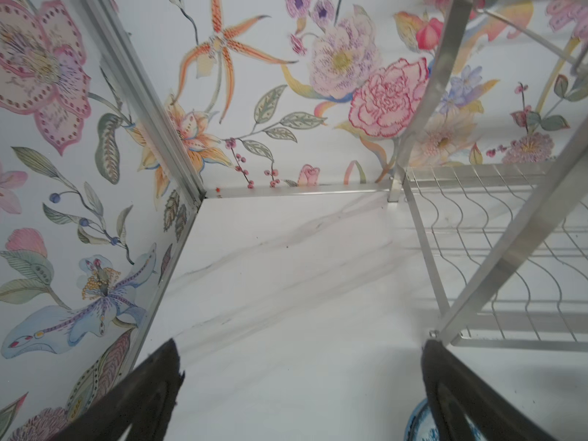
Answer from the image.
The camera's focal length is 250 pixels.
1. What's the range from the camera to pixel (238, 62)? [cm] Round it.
42 centimetres.
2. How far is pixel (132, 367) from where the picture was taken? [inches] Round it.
15 inches.
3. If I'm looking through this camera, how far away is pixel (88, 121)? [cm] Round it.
37 centimetres.
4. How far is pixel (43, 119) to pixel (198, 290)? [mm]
297 millimetres.
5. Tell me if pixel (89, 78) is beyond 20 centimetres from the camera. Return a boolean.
True
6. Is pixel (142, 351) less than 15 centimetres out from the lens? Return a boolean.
False
